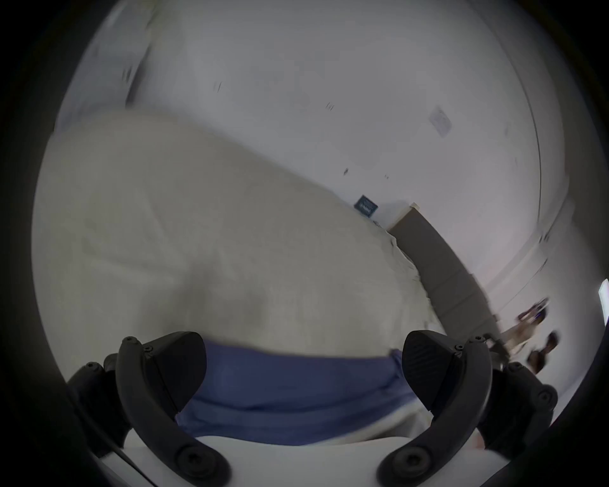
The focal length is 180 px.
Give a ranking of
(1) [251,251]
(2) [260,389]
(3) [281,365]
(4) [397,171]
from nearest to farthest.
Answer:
1. (2) [260,389]
2. (3) [281,365]
3. (1) [251,251]
4. (4) [397,171]

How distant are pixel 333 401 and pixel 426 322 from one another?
0.672 m

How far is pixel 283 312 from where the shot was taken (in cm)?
32.3

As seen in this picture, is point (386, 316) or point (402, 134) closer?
point (386, 316)

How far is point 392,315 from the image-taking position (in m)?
0.546

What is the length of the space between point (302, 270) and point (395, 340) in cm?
37.7

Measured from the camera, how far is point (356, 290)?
51.7 cm

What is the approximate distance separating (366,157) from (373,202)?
14.05 inches

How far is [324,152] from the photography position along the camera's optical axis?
1.013 metres

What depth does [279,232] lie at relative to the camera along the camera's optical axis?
0.480 meters

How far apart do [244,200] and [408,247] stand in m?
1.080

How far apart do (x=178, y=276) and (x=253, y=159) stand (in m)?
0.712

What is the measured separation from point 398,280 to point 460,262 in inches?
16.26

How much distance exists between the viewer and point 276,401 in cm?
19.6

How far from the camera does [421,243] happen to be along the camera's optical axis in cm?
101.8

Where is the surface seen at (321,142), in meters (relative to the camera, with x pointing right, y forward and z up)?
(0.097, 0.969, 0.611)

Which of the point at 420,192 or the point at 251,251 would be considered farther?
the point at 420,192

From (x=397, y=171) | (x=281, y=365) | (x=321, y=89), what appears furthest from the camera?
(x=397, y=171)

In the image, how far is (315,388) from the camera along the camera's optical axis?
0.243 meters

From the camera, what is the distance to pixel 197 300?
23.4 centimetres

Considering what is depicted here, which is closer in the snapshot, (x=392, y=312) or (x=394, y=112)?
(x=392, y=312)

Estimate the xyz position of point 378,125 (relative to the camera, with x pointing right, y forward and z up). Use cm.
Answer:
(45.6, 90.2, 73.9)

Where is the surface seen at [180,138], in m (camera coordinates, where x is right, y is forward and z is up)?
(-0.496, 0.519, 0.421)
